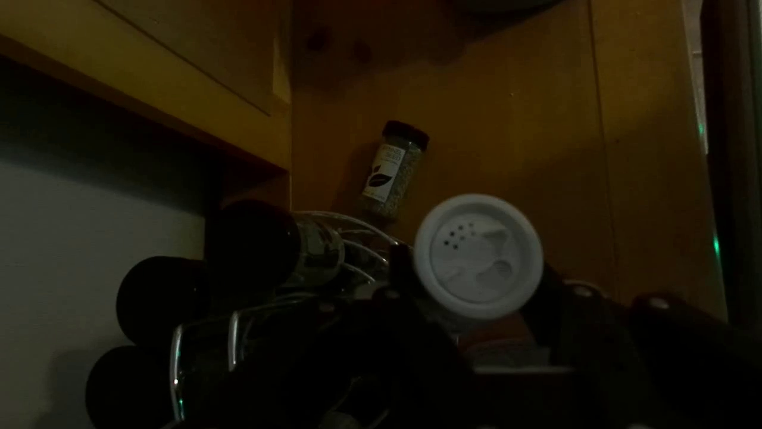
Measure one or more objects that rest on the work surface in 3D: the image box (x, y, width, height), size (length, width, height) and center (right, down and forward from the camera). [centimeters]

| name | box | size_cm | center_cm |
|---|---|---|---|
| dark round object | [382, 120, 47, 31] | [4.1, 1.5, 3.9] | [2.6, -7.3, 42.1] |

